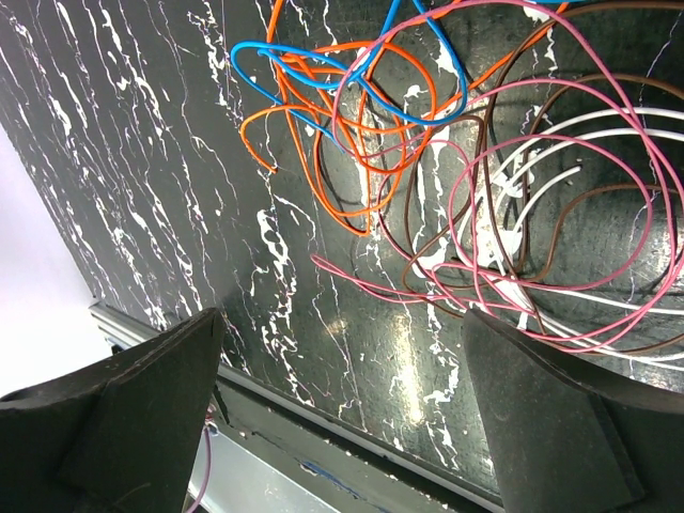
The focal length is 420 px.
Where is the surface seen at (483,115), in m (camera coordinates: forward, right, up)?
(0.177, 0.058, 0.062)

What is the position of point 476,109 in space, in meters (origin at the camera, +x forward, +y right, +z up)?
(0.178, 0.055, 0.065)

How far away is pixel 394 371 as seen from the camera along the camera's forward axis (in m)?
0.297

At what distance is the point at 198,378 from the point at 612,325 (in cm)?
16.0

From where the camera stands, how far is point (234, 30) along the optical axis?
240 millimetres

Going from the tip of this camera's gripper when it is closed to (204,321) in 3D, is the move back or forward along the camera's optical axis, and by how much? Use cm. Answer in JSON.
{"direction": "back", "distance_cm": 1.9}

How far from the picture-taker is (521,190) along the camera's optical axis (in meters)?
0.181

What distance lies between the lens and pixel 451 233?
0.682ft

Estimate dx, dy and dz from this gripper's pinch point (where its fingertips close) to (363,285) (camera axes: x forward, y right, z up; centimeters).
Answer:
(12.4, 1.3, 0.3)

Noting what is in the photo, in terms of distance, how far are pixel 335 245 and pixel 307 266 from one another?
0.039 m

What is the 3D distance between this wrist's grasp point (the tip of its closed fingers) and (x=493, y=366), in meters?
0.054

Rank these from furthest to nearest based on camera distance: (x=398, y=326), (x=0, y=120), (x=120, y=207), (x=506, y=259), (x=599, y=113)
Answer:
(x=0, y=120)
(x=120, y=207)
(x=398, y=326)
(x=506, y=259)
(x=599, y=113)

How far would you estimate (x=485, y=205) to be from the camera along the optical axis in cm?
19.5

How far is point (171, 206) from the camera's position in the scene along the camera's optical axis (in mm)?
389

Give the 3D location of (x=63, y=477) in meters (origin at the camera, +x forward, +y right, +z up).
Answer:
(0.066, -0.045, -0.034)

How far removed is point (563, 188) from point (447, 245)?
0.065 metres

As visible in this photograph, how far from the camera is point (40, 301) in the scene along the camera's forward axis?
70.9 centimetres

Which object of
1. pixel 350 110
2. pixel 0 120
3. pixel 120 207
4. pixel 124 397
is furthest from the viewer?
pixel 0 120

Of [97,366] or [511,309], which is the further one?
[511,309]

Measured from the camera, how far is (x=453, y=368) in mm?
258

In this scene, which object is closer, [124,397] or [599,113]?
[124,397]

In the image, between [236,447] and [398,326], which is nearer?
[398,326]

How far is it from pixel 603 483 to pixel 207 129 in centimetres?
30.2

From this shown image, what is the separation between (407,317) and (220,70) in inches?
7.72

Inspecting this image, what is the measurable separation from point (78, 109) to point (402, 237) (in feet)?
1.235

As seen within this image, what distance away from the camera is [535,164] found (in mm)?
173

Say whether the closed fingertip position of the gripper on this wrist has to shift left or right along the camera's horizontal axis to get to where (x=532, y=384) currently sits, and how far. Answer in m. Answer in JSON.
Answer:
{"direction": "right", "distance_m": 0.044}
